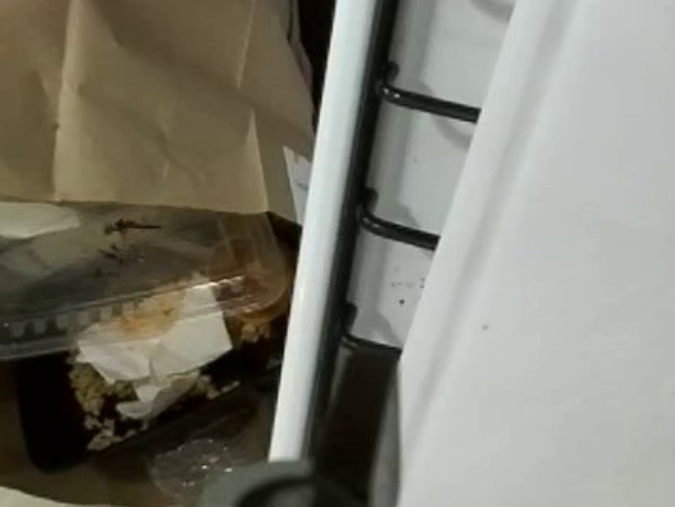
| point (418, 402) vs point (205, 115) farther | Point (205, 115) |
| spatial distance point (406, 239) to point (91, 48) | 0.249 m |
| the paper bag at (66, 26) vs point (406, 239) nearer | Point (406, 239) |
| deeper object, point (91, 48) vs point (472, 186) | Point (91, 48) |
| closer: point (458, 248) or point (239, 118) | Point (458, 248) |
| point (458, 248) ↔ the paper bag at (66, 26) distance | 0.318 m |
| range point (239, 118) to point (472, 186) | 0.258 m |
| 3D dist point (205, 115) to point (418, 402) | 0.251 m |
